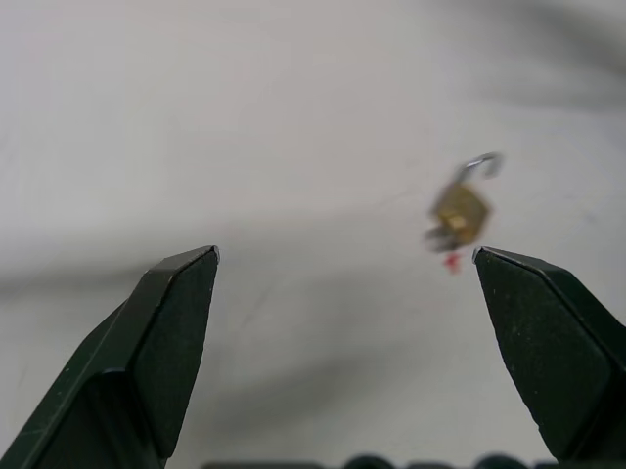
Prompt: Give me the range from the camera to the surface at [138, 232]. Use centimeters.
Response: 10.8 cm

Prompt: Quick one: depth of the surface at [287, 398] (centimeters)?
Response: 10.9 cm

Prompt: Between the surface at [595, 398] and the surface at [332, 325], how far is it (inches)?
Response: 2.9 in

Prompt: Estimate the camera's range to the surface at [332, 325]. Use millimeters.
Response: 124 mm

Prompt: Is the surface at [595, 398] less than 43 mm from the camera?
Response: no

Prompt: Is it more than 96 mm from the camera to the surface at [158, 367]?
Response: no

